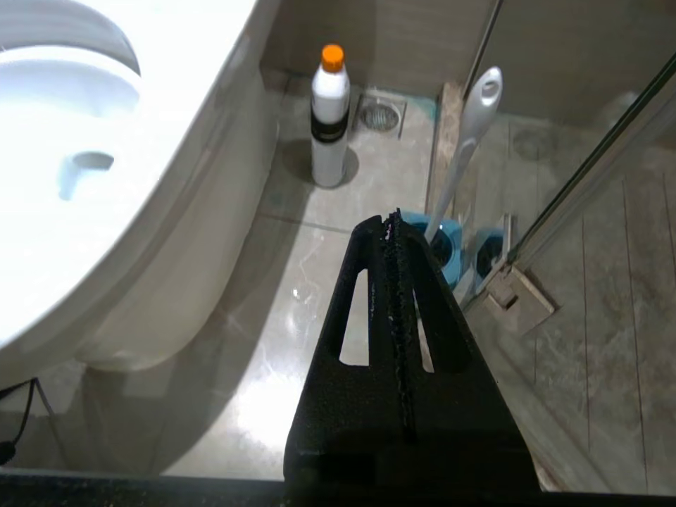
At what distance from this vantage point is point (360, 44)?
0.85 metres

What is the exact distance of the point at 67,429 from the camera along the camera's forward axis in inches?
26.03

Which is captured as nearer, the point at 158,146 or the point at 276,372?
the point at 158,146

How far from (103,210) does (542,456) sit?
2.016 feet

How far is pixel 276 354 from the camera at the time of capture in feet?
2.34

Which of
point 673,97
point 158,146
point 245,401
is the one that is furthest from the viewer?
point 245,401

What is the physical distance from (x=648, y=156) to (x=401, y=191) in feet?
1.91

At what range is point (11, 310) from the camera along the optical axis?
314 millimetres

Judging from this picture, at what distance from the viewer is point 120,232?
0.35 meters

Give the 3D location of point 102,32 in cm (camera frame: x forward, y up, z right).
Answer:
(48.4, 23.9, -25.5)

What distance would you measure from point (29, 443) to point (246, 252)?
426 millimetres

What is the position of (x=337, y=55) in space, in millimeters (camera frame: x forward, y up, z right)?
(626, 275, -2)

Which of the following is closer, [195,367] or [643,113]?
[643,113]

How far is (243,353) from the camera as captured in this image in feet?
2.33

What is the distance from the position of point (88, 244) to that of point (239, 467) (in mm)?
437

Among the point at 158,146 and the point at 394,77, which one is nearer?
the point at 158,146

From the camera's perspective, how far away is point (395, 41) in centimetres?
83.2

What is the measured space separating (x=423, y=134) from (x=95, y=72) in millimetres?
588

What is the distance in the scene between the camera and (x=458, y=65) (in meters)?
0.85

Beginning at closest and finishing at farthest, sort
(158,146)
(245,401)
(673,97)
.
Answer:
(673,97) < (158,146) < (245,401)

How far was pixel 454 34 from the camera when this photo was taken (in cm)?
79.6

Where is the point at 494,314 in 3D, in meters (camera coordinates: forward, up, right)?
(0.486, -0.066, 0.168)

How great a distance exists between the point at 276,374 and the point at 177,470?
190 mm
